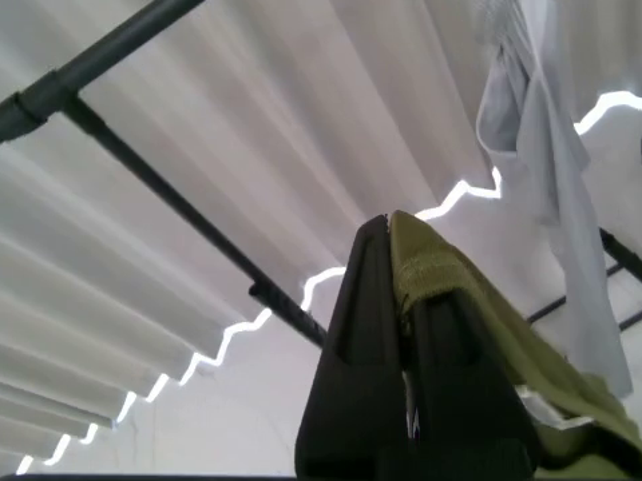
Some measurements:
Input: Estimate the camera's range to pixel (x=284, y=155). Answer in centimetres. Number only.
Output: 125.6
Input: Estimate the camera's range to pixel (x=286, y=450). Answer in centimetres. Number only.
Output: 130.6
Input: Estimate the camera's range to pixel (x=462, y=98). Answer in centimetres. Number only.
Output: 128.0
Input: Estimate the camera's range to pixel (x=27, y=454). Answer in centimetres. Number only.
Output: 171.2
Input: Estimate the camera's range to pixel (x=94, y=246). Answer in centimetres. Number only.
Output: 127.0
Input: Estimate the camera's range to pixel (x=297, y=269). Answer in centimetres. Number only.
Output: 158.7
